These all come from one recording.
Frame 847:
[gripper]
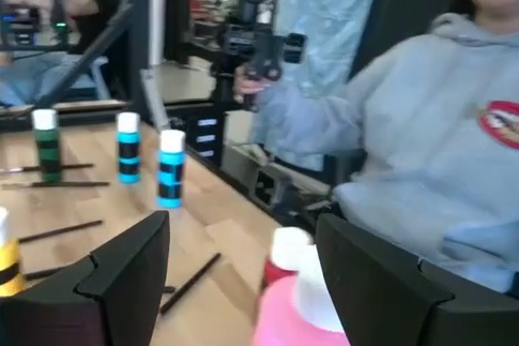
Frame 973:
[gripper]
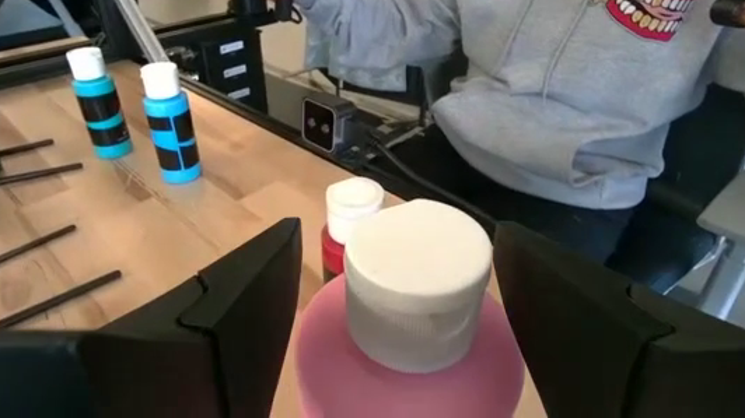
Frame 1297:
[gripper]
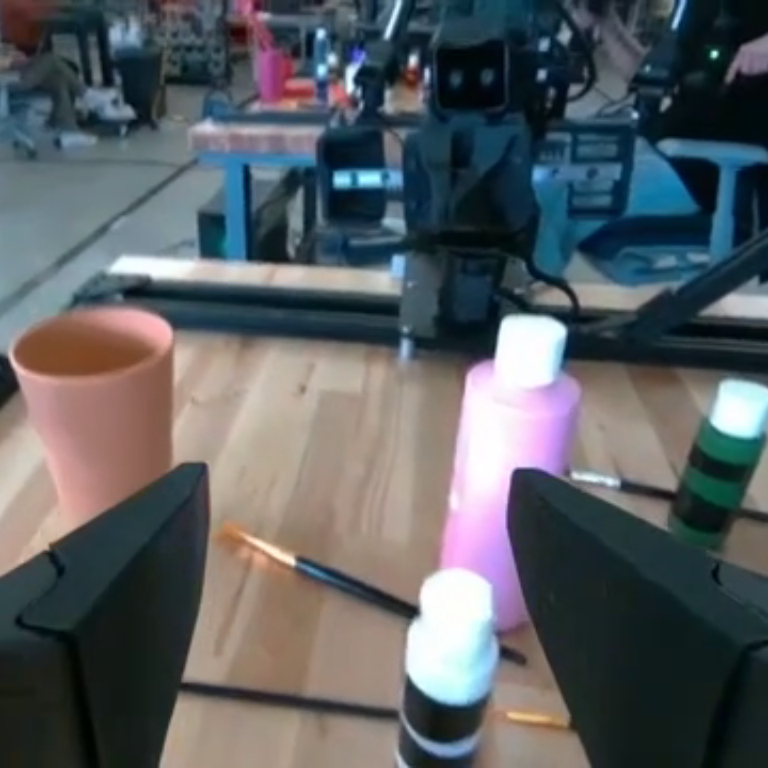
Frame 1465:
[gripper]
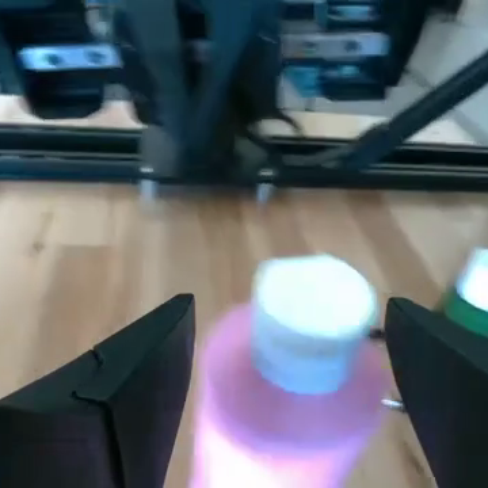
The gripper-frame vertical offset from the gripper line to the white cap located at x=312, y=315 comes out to 1.0 cm up.
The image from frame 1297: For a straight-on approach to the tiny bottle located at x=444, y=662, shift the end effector 4.1 cm right and 12.0 cm down.
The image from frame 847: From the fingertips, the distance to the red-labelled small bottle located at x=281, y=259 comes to 15.2 cm.
